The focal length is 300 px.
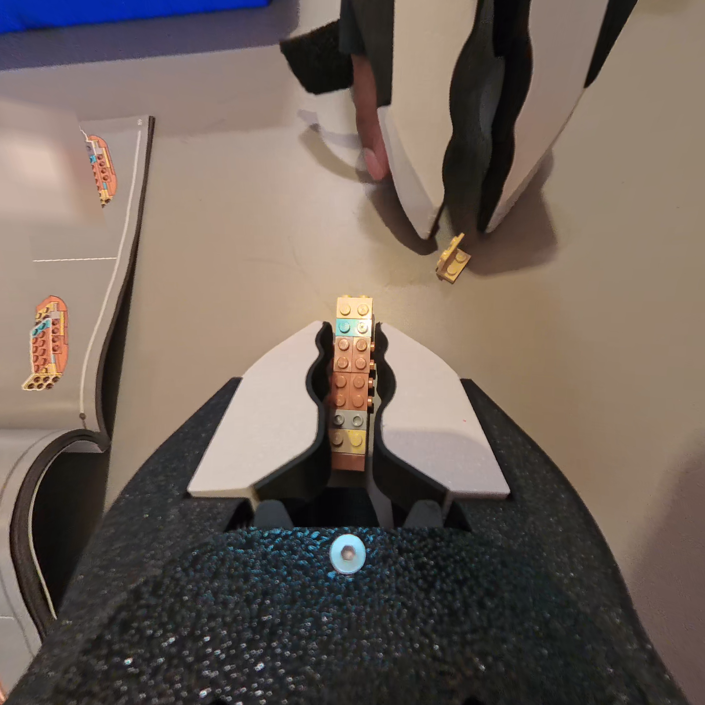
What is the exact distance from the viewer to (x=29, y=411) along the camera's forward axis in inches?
5.63

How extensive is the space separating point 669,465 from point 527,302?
3.59 inches

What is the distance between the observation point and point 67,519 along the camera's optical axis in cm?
14.2

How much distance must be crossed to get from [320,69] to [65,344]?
181 mm

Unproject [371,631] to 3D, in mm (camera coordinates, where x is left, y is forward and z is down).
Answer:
(-3, 41, 39)

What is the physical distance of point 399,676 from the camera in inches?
1.48

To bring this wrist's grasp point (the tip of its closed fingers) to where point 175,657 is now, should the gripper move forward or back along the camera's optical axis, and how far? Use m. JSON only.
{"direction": "back", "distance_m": 0.104}

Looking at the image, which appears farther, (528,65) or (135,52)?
(135,52)

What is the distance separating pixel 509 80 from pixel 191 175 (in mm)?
164

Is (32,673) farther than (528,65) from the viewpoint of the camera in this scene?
No

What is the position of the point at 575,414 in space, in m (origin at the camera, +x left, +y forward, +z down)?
(-0.101, 0.134, 0.028)

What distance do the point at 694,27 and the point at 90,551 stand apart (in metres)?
0.34

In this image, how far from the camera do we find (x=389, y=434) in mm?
75

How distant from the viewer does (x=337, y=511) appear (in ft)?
0.44

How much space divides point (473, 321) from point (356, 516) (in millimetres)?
107

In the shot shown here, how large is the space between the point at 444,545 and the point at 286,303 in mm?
129

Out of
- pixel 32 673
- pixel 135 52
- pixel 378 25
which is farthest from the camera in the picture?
pixel 135 52

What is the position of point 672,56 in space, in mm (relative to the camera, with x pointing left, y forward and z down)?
(-174, 161, -161)

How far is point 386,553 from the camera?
1.93 inches

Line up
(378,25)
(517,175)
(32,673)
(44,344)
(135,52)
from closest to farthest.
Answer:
(32,673), (378,25), (517,175), (44,344), (135,52)

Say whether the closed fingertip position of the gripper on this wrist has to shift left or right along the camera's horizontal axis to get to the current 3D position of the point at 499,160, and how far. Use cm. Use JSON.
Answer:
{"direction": "right", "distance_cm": 6.3}

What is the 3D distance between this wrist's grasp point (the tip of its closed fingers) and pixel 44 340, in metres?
0.15

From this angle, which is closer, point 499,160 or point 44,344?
point 499,160

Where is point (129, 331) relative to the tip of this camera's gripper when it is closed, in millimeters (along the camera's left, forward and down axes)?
(118, 15, 0)

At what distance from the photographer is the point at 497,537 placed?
2.16 inches

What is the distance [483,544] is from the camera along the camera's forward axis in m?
0.05

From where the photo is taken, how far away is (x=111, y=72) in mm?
189
